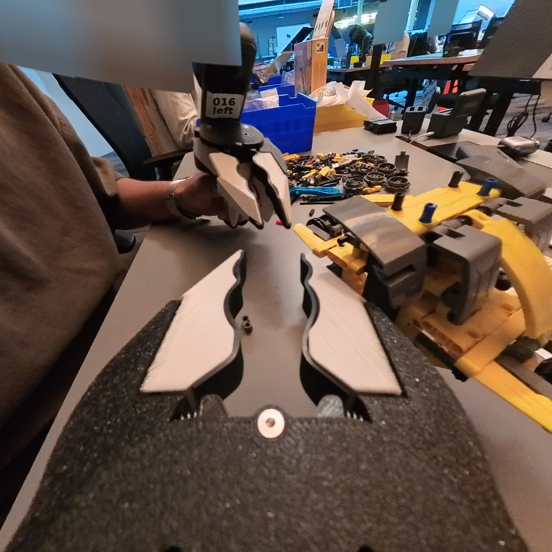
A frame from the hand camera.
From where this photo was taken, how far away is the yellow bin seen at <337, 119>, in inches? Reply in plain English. The yellow bin seen at <337, 119> appears at a camera distance of 30.3 in.
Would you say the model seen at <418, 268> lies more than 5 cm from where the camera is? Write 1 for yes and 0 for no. 1
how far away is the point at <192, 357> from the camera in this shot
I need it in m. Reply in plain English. The camera is separated from the point at <192, 357> by 0.071 m.
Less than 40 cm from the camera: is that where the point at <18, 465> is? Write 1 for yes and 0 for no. 1
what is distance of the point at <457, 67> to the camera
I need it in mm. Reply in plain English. Relative to the camera, the point at <457, 67> sits at a depth of 1768 mm.
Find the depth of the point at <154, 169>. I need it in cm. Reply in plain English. The point at <154, 169> lies at roughly 122.7 cm from the camera.
